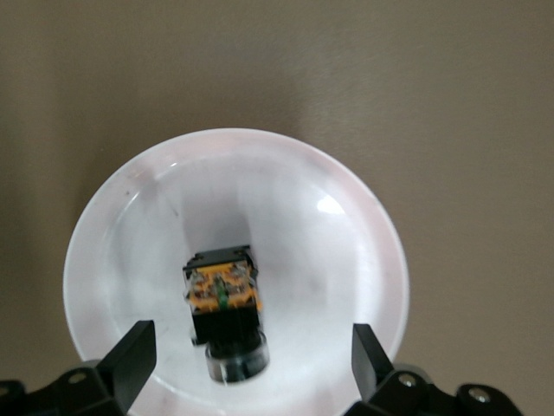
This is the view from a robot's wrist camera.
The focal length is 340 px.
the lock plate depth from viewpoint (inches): no lock plate in this image
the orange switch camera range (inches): 6.6
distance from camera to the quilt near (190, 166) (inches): not in view
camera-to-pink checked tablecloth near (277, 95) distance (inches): no pink checked tablecloth in this image
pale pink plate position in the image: (346, 198)
